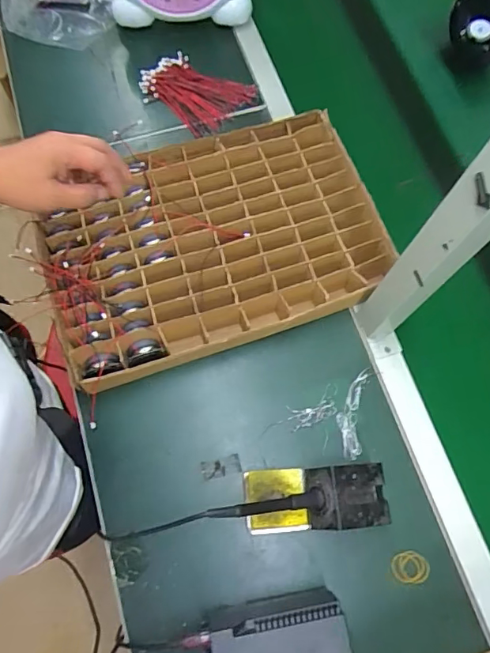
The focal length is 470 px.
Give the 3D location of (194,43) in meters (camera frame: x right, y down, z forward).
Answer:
(-0.088, -0.489, 0.822)

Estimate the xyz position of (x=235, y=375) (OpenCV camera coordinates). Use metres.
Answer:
(-0.012, 0.068, 0.649)

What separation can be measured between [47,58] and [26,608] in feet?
3.593

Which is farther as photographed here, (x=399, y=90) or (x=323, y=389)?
(x=399, y=90)

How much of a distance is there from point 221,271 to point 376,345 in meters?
0.237

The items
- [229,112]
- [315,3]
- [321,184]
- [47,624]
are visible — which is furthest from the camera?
[315,3]

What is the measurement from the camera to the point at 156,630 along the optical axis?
0.541 metres

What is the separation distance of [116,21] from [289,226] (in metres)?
0.485

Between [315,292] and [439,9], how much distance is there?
0.989m

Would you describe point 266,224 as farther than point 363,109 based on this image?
No

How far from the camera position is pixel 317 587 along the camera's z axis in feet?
1.867

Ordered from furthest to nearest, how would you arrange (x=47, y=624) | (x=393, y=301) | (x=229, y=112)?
1. (x=47, y=624)
2. (x=229, y=112)
3. (x=393, y=301)

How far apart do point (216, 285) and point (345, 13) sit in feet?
2.987

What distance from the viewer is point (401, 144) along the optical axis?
148.7cm

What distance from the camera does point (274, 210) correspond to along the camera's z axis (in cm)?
66.4

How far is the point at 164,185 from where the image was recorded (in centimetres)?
66.4

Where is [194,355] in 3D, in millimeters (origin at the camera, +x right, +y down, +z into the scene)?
(-65, 37, 609)

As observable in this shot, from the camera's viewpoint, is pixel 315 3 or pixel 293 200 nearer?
pixel 293 200

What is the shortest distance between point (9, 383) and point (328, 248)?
43.0 centimetres

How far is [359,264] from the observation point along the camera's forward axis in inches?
25.23

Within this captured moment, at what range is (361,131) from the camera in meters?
1.524

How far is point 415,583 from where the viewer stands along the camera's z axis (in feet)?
1.857

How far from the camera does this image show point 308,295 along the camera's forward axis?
654 mm
